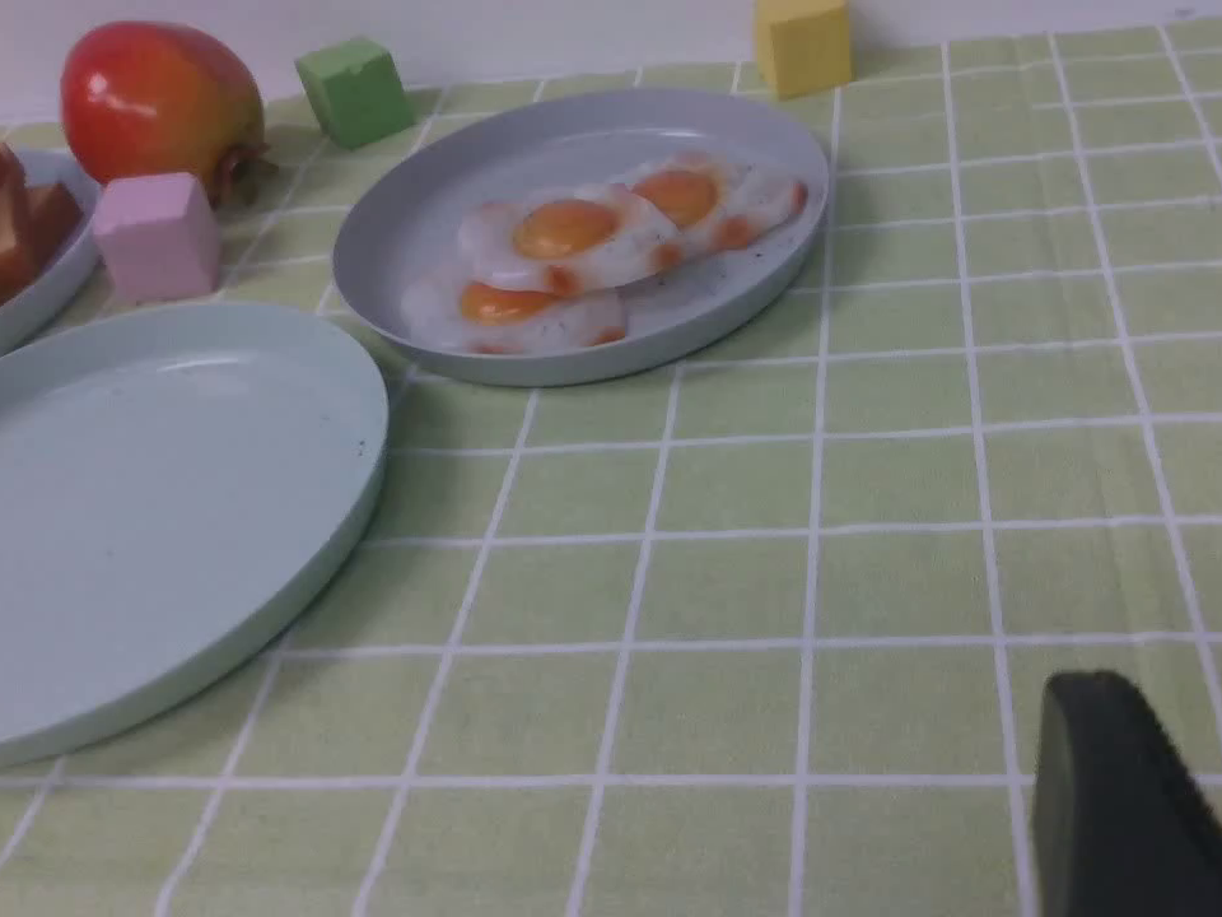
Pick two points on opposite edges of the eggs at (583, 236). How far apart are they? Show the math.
True span ≈ 7.3 cm
Edge pixels: (466, 263), (668, 218)
Span in pixels = √((668 − 466)² + (263 − 218)²) = 207 px
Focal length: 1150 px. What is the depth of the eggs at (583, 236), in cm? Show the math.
Depth = focal length × true span ÷ span in pixels = 1150 × 7.3 ÷ 207 = 40.6 cm
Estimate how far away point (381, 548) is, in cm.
33.9
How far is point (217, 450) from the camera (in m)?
0.378
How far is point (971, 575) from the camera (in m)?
0.303
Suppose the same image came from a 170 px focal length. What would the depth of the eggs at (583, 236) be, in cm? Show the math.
Depth = focal length × true span ÷ span in pixels = 170 × 7.3 ÷ 207 = 6.0 cm
